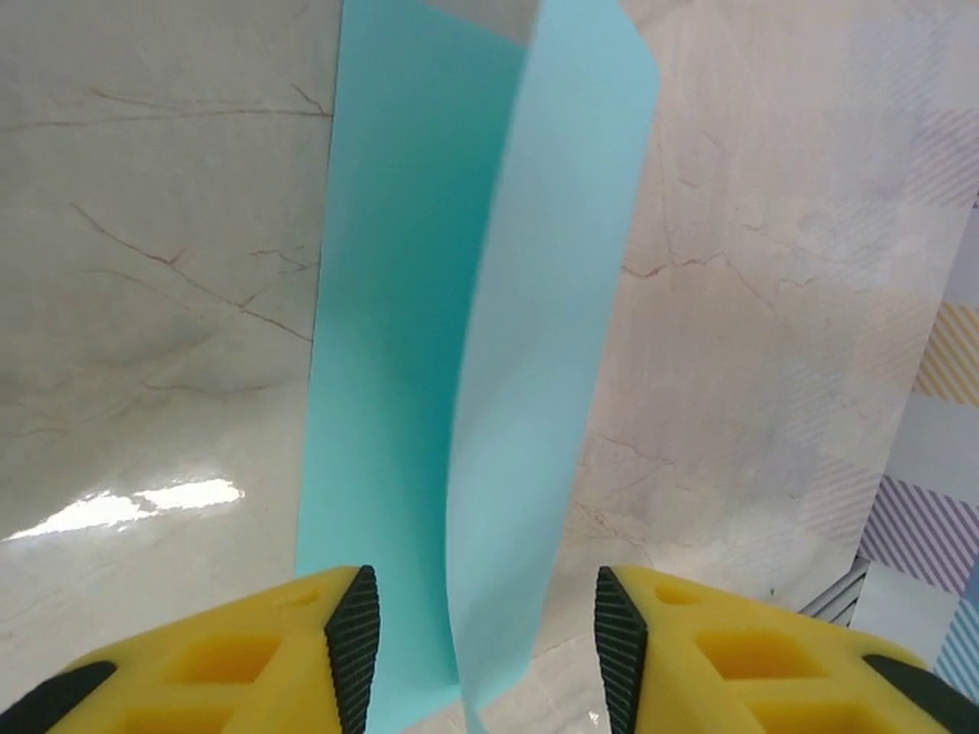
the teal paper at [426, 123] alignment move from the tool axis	1.2 centimeters left, then 6.3 centimeters up
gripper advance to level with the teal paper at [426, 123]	7.1 centimeters
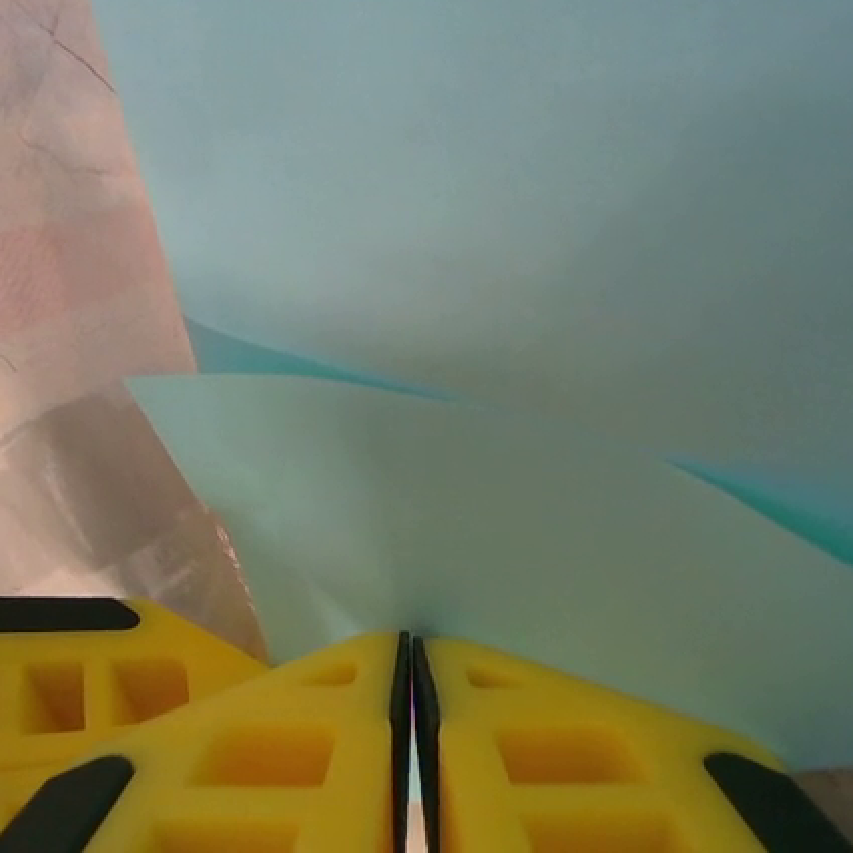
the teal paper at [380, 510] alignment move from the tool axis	0.4 centimeters left, then 2.1 centimeters up
